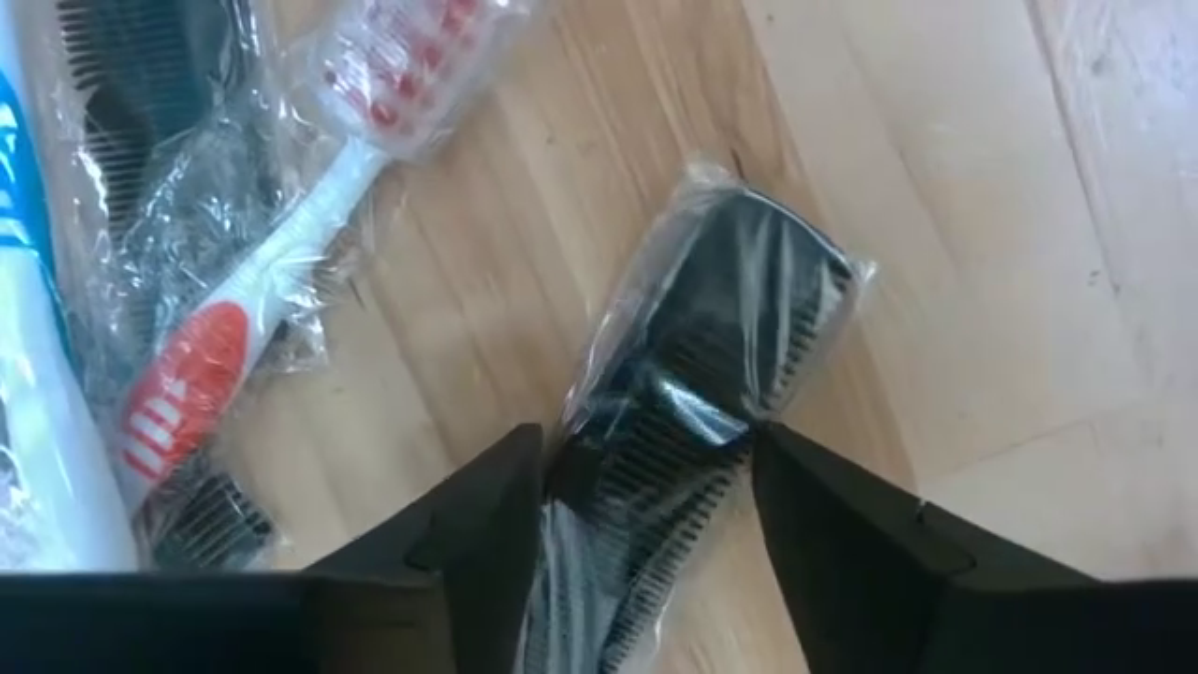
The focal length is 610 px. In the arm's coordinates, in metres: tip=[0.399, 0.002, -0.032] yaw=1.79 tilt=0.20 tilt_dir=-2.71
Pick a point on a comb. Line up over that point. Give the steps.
Comb: pixel (717, 349)
Where the gripper would land: (658, 448)
Offset right in the image ≈ 0.007 m
Offset up in the image ≈ 0.022 m
Image right, in the arm's axes = (cos(yaw), sin(yaw)) = (cos(1.79), sin(1.79)) = (-0.217, 0.976)
Image up, in the arm's axes = (-sin(yaw), cos(yaw)) = (-0.976, -0.217)
Move = offset right × image right + offset up × image up = 0.007 × (-0.217, 0.976) + 0.022 × (-0.976, -0.217) = (-0.023, 0.002) m
New position = tip + move = (0.399, 0.002) + (-0.023, 0.002) = (0.376, 0.004) m
Length of the move = √((-0.023)² + 0.002²) = 0.023 m
Lined up before the move (within 0.02 m)? 0.023 ≥ 0.02, so no
